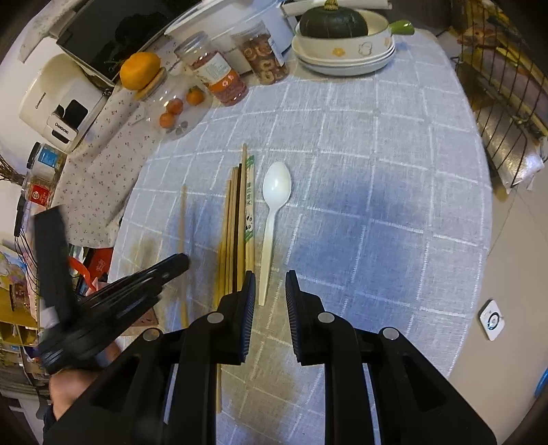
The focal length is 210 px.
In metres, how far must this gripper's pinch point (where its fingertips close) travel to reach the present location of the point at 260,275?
0.101

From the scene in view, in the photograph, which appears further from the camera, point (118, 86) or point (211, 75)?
point (118, 86)

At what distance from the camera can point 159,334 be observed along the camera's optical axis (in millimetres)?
67

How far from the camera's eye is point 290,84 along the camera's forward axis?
0.946 feet

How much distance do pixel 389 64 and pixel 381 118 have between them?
0.137 meters

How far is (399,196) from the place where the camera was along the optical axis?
18.7 centimetres

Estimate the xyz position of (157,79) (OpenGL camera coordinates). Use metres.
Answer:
(-0.198, 0.259, -0.263)

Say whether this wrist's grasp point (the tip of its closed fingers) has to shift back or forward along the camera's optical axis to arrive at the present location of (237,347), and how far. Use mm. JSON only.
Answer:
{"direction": "back", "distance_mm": 61}

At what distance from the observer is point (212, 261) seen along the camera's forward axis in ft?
0.852

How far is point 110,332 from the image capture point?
9.9cm

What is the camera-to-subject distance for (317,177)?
230 millimetres

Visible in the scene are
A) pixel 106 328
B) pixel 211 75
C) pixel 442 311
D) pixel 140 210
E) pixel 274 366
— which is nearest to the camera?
pixel 106 328

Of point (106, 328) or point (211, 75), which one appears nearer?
point (106, 328)

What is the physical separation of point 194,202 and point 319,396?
30.5 cm

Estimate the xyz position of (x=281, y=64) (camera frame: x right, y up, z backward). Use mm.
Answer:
(19, 272, -277)

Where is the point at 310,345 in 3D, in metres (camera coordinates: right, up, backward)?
(0.015, -0.045, -0.070)

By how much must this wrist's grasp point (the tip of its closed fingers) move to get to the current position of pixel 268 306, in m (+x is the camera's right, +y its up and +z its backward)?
(-0.003, -0.049, -0.087)

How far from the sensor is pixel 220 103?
0.349 meters

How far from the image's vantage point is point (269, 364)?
0.196 metres

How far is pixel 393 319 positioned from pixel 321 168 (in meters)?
0.179

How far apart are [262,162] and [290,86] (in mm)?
152

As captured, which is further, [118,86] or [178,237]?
[118,86]

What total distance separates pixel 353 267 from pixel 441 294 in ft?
0.326

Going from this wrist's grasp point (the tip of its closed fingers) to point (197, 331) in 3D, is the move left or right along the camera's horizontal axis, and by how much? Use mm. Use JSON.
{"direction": "left", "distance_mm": 29}

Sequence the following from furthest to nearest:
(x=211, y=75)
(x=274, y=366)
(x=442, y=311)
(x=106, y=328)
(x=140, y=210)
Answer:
(x=140, y=210), (x=211, y=75), (x=274, y=366), (x=442, y=311), (x=106, y=328)

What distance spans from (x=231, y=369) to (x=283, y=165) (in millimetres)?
256

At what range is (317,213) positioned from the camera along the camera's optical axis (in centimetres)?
22.0
